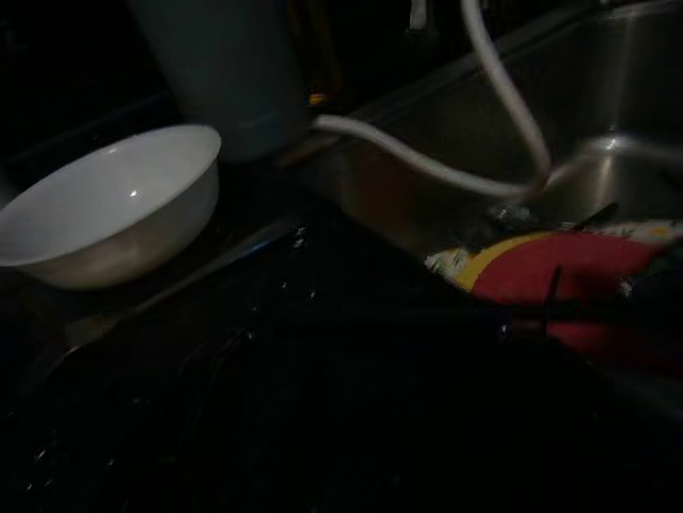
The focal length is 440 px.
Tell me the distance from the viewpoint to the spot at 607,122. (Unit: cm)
about 55.9 cm
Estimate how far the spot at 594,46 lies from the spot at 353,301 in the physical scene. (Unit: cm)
about 50.6 cm
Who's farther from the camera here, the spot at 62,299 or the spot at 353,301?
the spot at 62,299
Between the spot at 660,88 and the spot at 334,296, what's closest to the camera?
the spot at 334,296
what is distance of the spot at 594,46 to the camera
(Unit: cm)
about 51.5 cm
